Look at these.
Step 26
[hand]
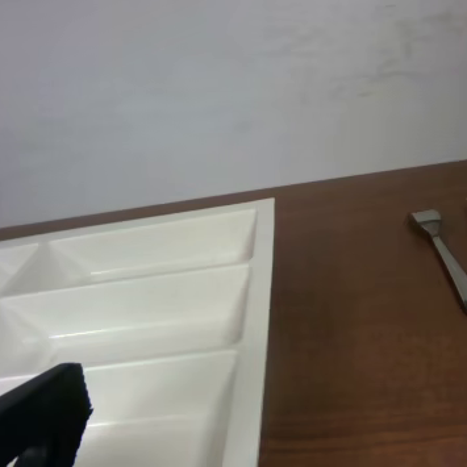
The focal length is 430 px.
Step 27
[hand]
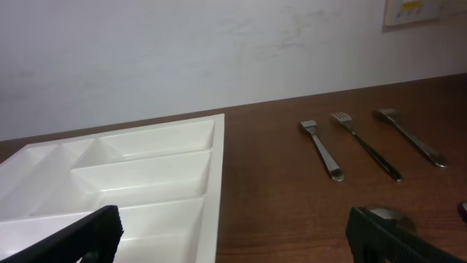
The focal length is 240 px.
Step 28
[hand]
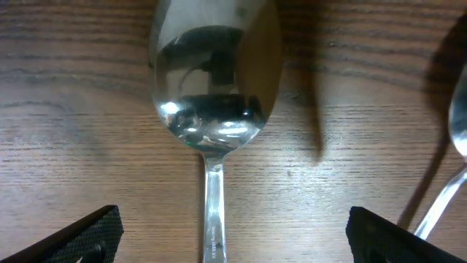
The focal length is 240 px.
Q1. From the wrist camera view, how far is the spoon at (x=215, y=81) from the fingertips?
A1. 2.1 in

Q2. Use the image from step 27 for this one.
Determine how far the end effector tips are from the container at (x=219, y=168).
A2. 7.6 in

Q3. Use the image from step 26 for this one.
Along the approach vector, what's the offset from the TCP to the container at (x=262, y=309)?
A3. 6.1 in

